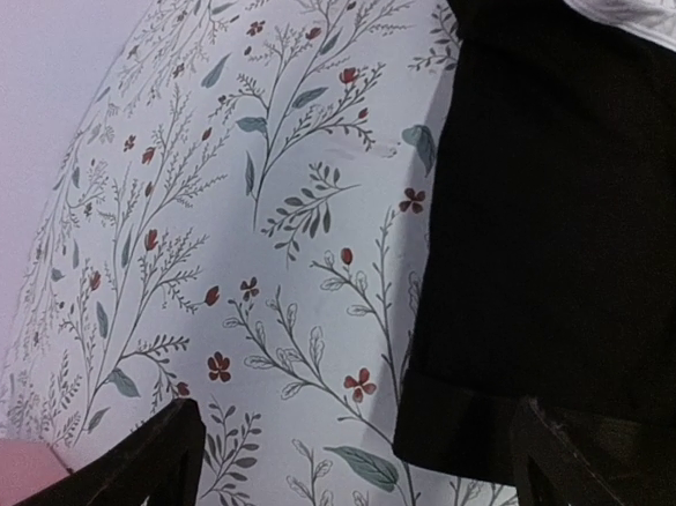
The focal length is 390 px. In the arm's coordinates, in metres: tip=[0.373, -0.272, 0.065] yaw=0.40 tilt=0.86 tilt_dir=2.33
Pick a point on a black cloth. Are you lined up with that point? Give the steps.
Black cloth: at (576, 289)
Going straight down, the gripper lands at: (404, 406)
Error right in the image ~ 0.065 m
Error up in the image ~ 0.038 m
Image right, in the arm's axes = (cos(yaw), sin(yaw)) = (cos(0.40), sin(0.40)) = (0.921, 0.389)
Image up, in the arm's axes = (-sin(yaw), cos(yaw)) = (-0.389, 0.921)
Move = error right * image right + error up * image up = 0.065 * (0.921, 0.389) + 0.038 * (-0.389, 0.921) = (0.045, 0.060) m
Goal = tip + move = (0.373, -0.272) + (0.045, 0.060) = (0.418, -0.212) m
Length of the move = sqrt(0.045**2 + 0.060**2) = 0.075 m
Lined up (within 0.02 m)? 0.075 >= 0.02, so no
